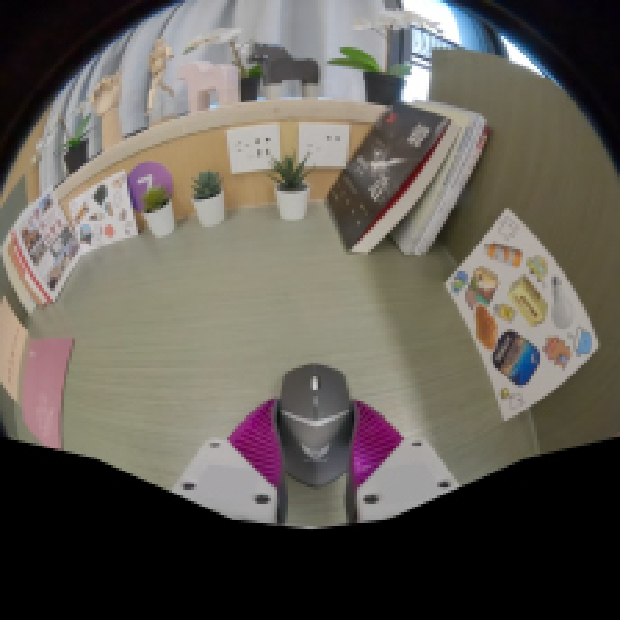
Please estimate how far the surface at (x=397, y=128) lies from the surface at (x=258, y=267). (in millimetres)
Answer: 298 mm
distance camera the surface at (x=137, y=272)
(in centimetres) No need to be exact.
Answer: 32 cm
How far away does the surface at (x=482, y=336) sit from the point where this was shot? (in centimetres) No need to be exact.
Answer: 24 cm
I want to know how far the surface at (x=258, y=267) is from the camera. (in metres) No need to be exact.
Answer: 0.32 m
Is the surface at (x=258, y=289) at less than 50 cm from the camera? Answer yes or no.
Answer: Yes
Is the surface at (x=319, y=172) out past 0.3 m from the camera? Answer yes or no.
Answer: Yes
